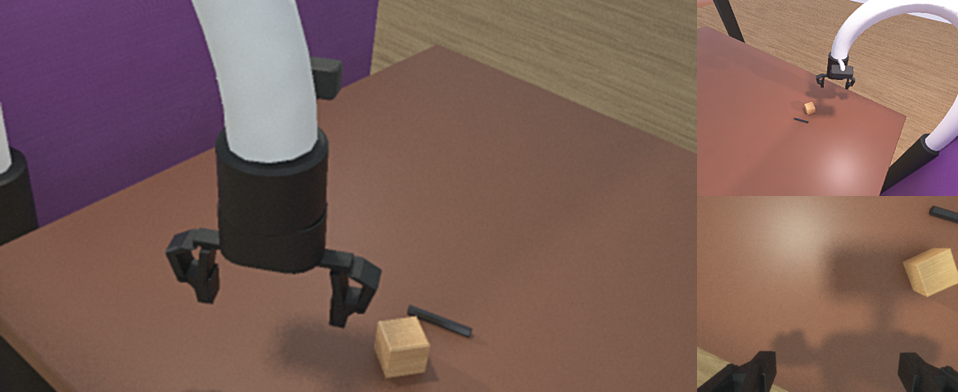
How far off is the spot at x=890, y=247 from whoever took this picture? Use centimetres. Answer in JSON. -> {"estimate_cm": 23.2}
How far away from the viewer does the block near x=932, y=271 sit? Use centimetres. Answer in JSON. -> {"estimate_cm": 20.3}
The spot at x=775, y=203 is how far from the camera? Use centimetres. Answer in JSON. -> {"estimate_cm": 21.9}
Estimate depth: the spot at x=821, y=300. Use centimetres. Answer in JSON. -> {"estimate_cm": 24.3}
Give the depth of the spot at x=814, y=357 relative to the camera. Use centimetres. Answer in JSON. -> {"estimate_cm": 26.0}
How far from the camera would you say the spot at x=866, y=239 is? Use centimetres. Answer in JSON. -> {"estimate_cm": 22.9}
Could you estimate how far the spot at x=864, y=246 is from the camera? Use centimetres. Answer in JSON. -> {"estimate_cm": 23.1}
